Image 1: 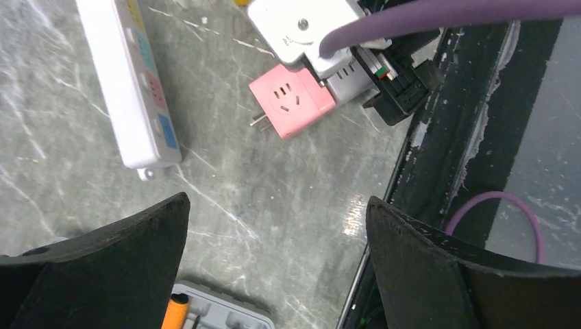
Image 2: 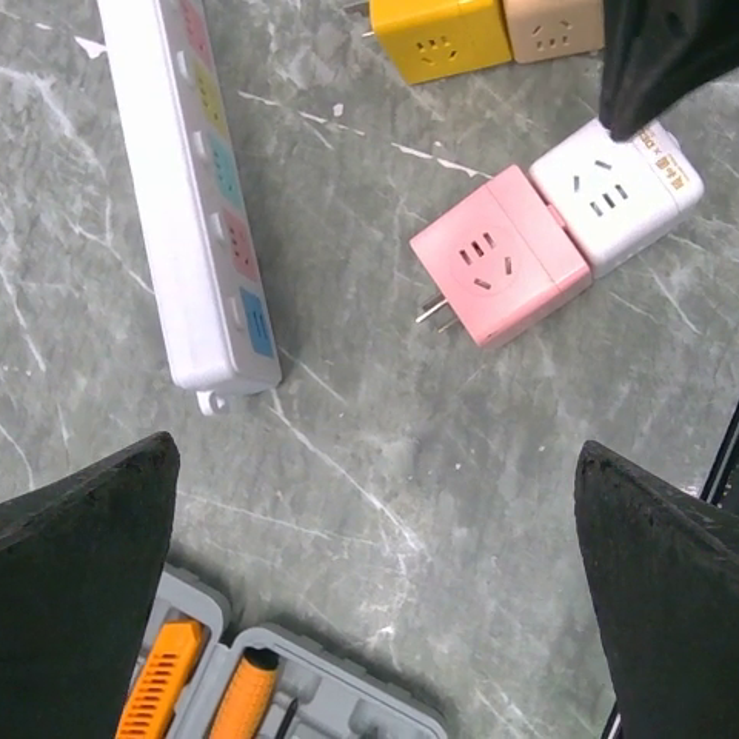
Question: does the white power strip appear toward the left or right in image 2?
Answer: left

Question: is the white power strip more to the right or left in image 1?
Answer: left

